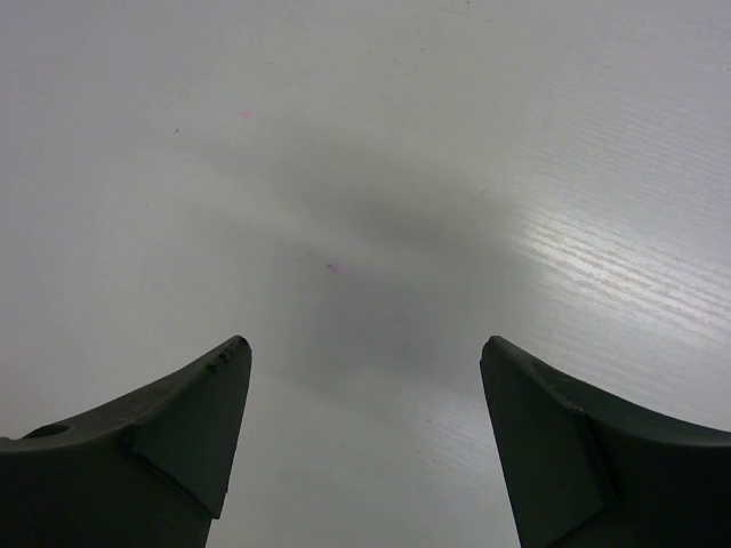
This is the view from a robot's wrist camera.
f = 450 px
In this picture, how far from the camera is the point at (x=500, y=282)? -> Roughly 24.7cm.
Please tell me the depth of the point at (x=675, y=58) as seen from the camera. -> Depth: 21.7cm.
How far is the point at (x=70, y=119) from me, looking through this camera? -> Estimated at 31.6cm.
Does the point at (x=611, y=144) lie beyond 46cm of the camera? Answer yes or no. -> no
Has the point at (x=632, y=178) got more than 50cm of space between it and the camera? Answer yes or no. -> no
